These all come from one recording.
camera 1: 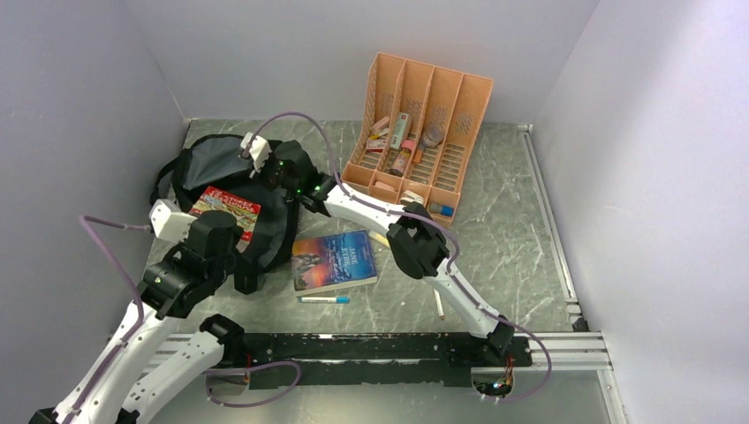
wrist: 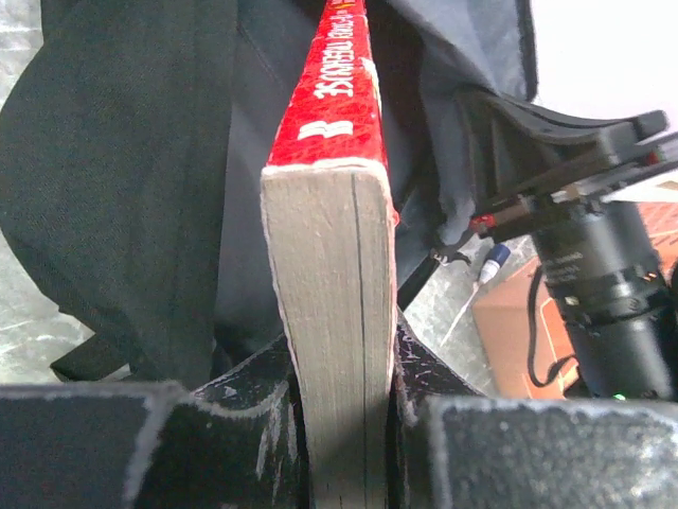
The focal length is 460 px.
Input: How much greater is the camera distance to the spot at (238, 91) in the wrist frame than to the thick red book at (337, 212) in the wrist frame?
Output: 24.5 cm more distance.
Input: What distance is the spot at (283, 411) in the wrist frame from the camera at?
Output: The spot at (283, 411) in the wrist frame sits about 7.1 cm away.
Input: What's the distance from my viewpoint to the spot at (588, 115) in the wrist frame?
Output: 58.9 cm from the camera.
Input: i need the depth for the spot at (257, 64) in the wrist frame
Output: Around 31.6 cm.
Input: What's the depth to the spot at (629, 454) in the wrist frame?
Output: Estimated at 3.0 cm.
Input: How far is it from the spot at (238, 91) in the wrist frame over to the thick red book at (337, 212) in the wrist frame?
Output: Somewhere around 27.4 cm.
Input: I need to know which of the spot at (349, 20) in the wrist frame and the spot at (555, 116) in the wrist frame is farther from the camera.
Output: I think the spot at (555, 116) in the wrist frame.
